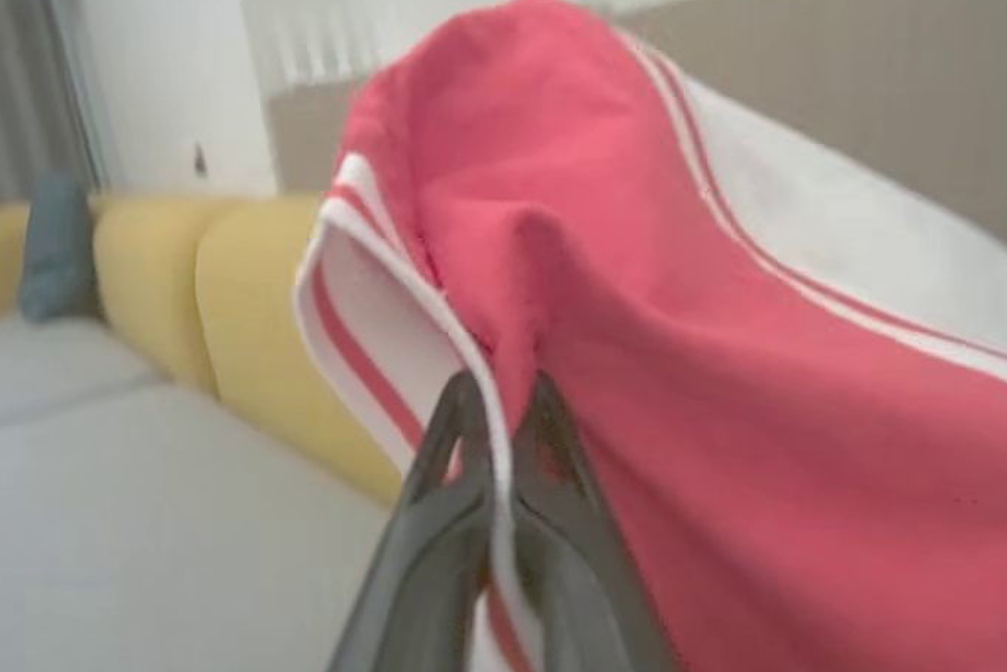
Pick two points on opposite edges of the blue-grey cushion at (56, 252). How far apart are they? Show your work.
True size: about 42.9 cm
Endpoints: (56, 171), (56, 316)
Apparent size = 316 - 171 = 145 px
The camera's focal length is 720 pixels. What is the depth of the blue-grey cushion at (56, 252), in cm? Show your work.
Distance from the camera = focal length * true size / apparent size = 720 * 42.9 / 145 = 213.0 cm
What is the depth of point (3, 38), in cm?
297.3
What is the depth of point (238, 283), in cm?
124.7
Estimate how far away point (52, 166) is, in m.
3.136
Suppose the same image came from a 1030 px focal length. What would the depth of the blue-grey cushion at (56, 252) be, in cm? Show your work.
Distance from the camera = focal length * true size / apparent size = 1030 * 42.9 / 145 = 304.7 cm
